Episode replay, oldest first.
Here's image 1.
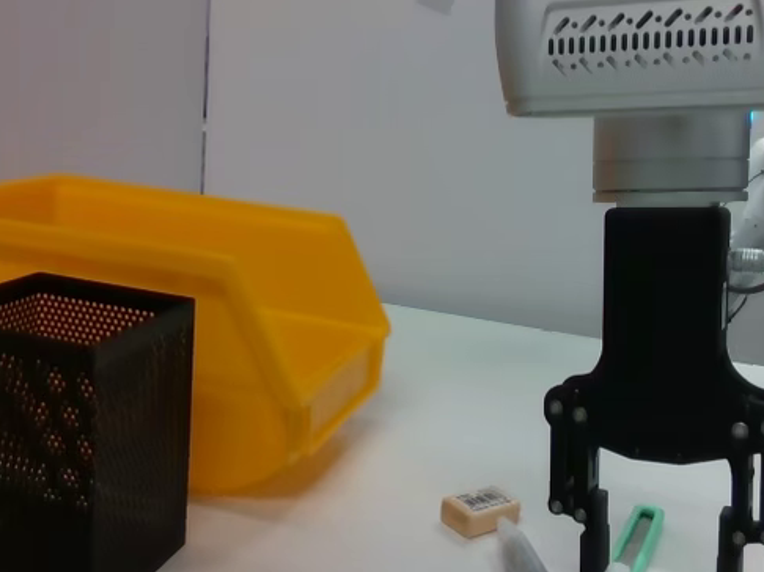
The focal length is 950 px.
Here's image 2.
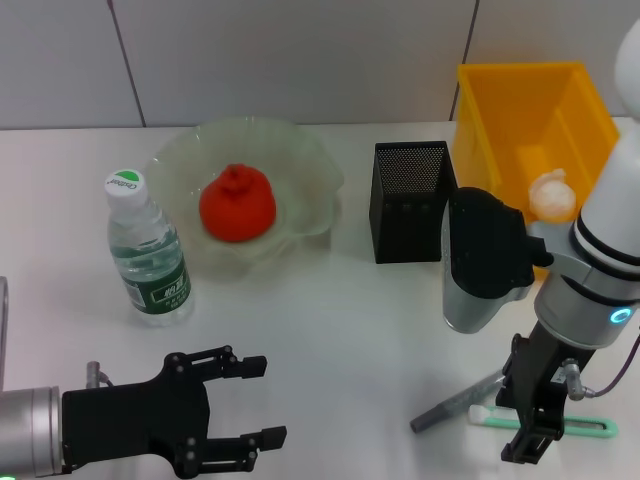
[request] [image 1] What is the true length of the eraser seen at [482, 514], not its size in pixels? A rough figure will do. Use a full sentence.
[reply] The longest side of the eraser seen at [482, 514] is approximately 4 centimetres.
